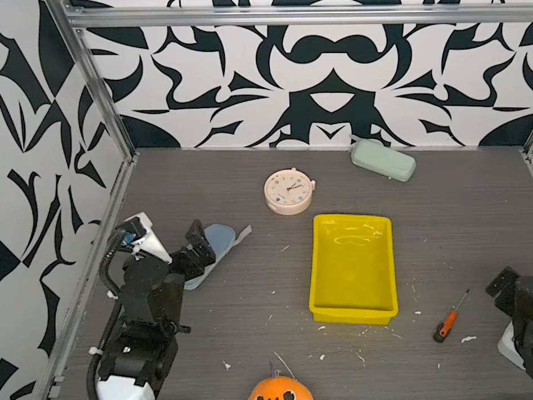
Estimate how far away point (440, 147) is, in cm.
126.7
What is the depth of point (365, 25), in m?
0.993
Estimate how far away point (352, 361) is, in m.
0.862
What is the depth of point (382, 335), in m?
0.895
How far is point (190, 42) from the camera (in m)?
1.024
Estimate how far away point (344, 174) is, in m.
1.175
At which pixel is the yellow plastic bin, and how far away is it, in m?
(353, 272), 0.994 m
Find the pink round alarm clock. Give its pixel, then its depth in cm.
(289, 192), 110.2 cm
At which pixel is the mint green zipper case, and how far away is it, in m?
(398, 165), 1.174 m
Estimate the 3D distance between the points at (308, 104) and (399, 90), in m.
0.245
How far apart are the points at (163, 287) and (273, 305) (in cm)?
39.9
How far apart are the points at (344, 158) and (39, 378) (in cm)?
88.4
